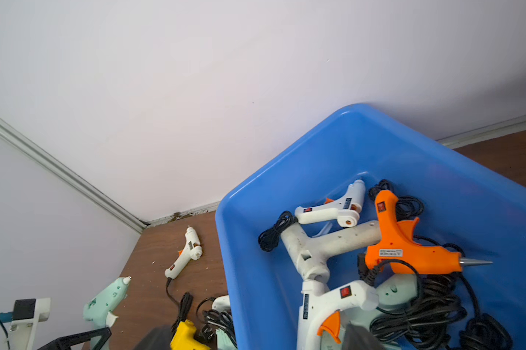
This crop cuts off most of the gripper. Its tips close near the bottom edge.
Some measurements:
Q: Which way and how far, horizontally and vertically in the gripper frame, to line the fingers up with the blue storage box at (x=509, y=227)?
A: right by 0.236 m and down by 0.033 m
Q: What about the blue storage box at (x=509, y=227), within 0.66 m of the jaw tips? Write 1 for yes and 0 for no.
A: 1
